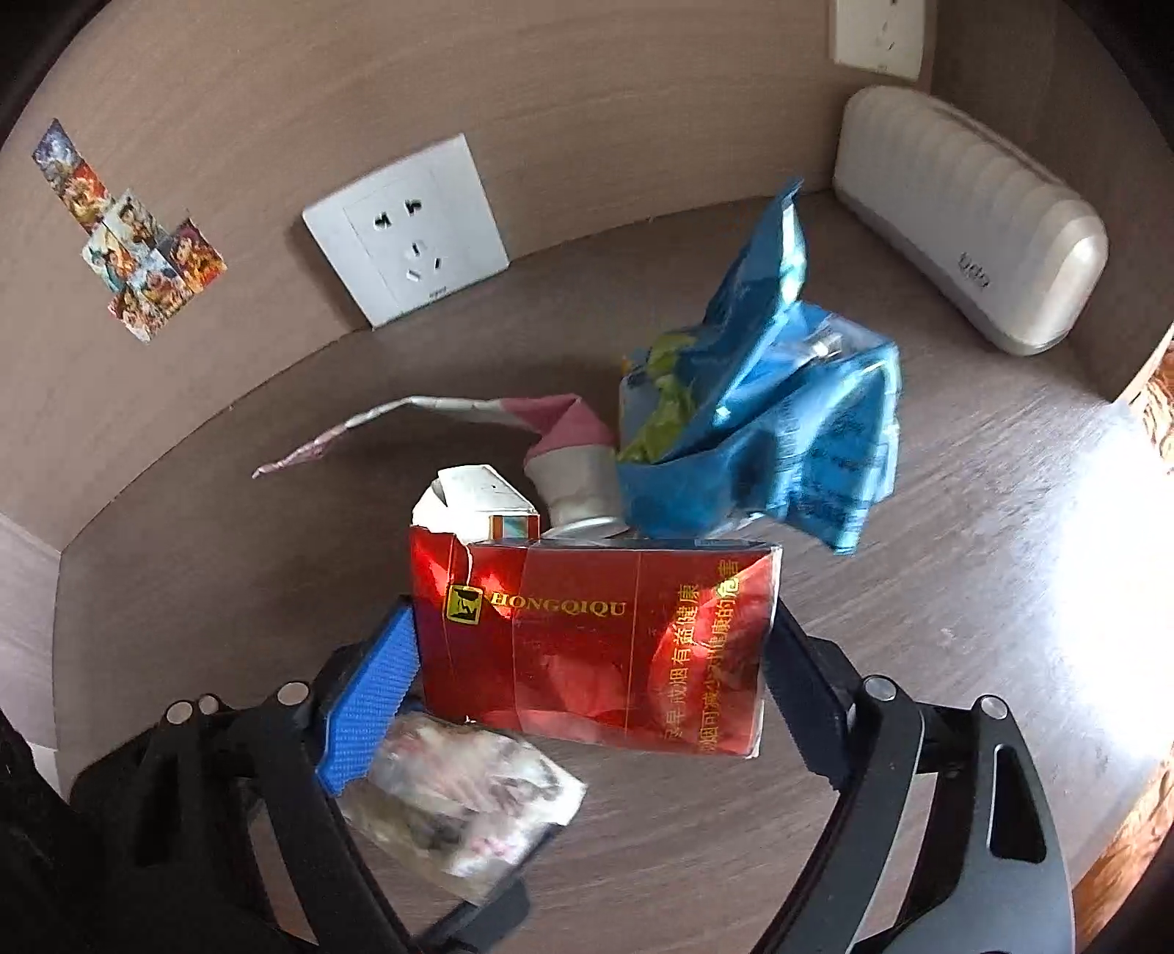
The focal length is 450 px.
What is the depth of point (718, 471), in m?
0.101
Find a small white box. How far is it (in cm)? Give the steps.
Pixel: (478, 500)
Opposite edges: (412, 510), (527, 500)
Apparent size = sqrt((527 - 412)^2 + (510 - 500)^2) = 115 px
Physical size ≈ 3.0 cm
Distance from the camera = focal length * physical size / apparent size = 450 * 3.0 / 115 = 11.7 cm
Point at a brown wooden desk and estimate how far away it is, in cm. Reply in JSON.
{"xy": [918, 661], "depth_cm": 11.0}
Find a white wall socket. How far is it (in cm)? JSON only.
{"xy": [408, 228], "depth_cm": 18.5}
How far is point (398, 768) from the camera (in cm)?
8.0
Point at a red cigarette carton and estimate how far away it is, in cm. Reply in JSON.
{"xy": [595, 639], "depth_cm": 9.3}
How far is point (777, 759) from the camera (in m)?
0.108
